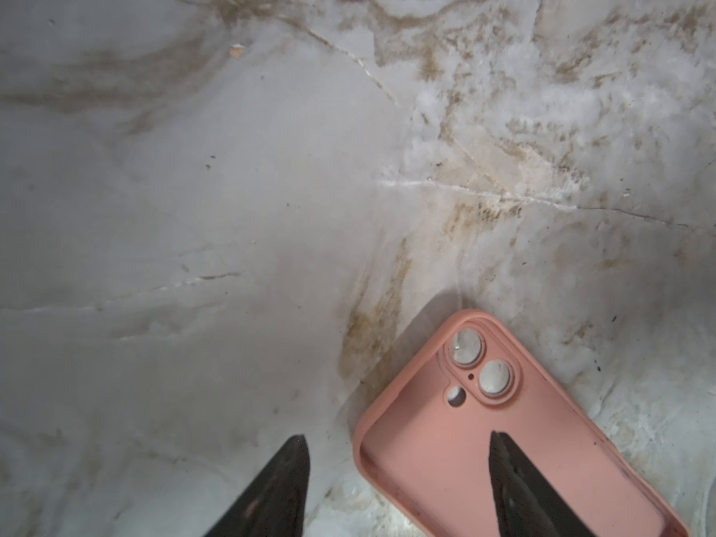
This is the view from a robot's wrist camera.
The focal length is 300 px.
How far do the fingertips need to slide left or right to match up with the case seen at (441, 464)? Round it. 2 centimeters right.
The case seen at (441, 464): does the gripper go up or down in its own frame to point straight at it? Down.
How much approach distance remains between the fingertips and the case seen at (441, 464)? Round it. Approximately 2 centimeters.
